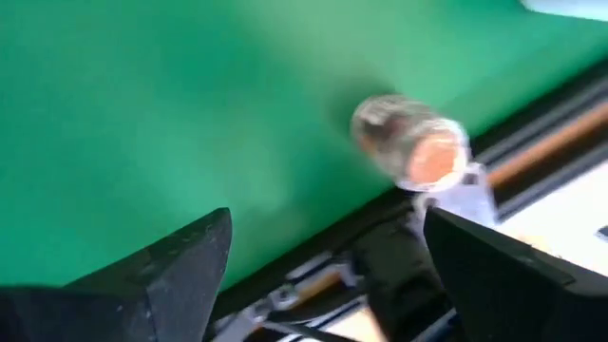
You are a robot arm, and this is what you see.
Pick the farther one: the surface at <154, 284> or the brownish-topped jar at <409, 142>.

The brownish-topped jar at <409, 142> lies farther out.

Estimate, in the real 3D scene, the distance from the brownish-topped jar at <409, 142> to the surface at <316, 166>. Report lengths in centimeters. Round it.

They're about 7 cm apart.

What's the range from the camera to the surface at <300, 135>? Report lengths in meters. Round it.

0.18 m.

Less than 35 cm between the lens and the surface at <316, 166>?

yes

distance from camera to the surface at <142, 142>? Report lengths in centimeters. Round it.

The camera is 17 cm from the surface at <142, 142>.

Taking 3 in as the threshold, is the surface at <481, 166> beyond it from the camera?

yes

